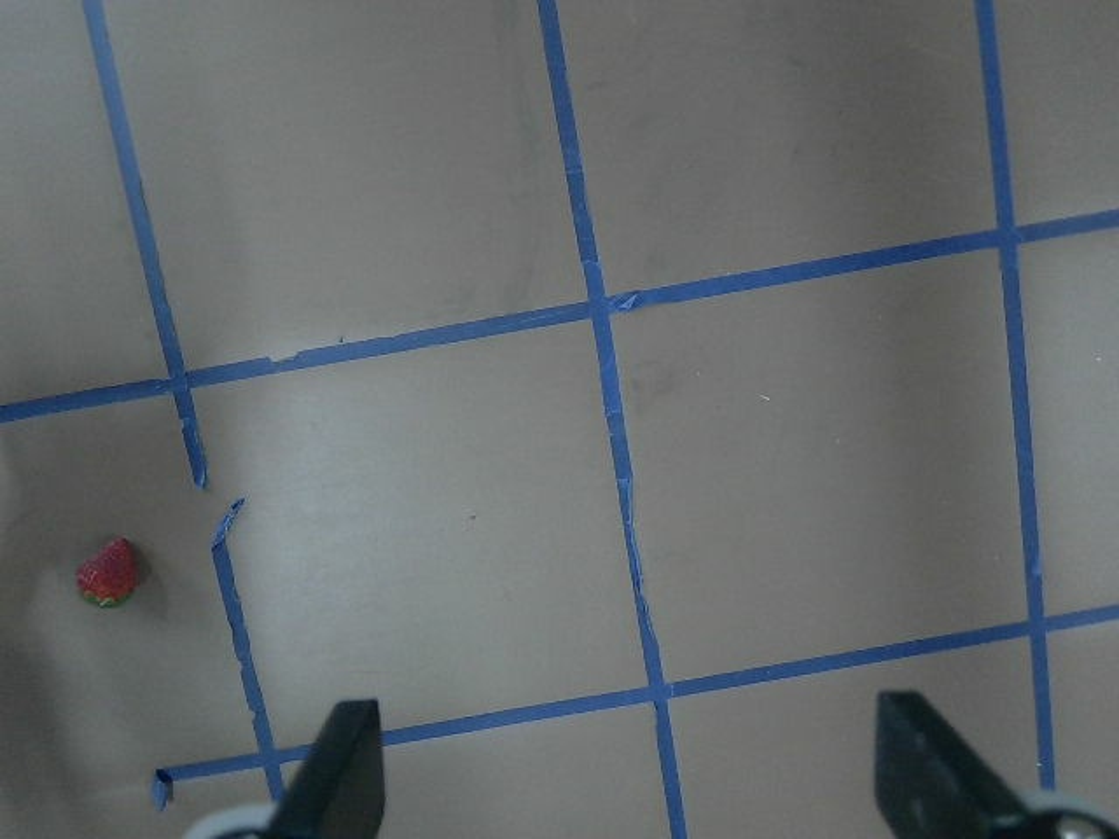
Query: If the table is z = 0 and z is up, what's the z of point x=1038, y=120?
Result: 0.000 m
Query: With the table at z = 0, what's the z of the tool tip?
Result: 0.314 m
